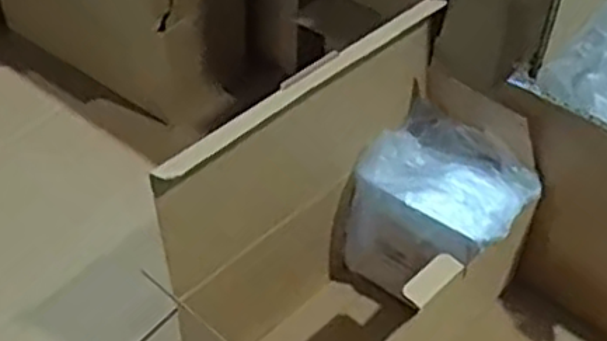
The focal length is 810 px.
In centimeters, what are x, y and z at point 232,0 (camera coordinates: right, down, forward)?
(-5.7, -13.4, 64.2)

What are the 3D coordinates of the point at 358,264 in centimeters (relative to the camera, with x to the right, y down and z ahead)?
(3.5, 6.2, 53.6)

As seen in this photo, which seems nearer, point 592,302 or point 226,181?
point 226,181

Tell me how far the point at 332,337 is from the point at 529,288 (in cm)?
13.3

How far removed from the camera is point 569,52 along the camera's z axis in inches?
18.93

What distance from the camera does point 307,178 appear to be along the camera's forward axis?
46.7cm

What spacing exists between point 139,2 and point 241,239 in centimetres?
24.4

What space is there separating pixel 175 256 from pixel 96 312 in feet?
0.445

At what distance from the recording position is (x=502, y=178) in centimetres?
48.1

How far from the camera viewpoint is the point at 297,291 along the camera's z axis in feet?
1.709

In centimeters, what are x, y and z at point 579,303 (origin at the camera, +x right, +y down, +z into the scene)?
(17.5, 8.5, 52.4)

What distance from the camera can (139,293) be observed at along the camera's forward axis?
527mm

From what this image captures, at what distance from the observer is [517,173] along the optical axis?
0.484 m

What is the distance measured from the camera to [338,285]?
1.782ft

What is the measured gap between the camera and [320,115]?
1.476ft

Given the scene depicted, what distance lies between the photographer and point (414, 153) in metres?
0.500

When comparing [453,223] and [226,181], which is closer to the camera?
[226,181]

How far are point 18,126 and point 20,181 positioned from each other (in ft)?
0.151

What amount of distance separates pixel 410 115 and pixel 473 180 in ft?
0.199

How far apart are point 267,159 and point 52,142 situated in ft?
0.957
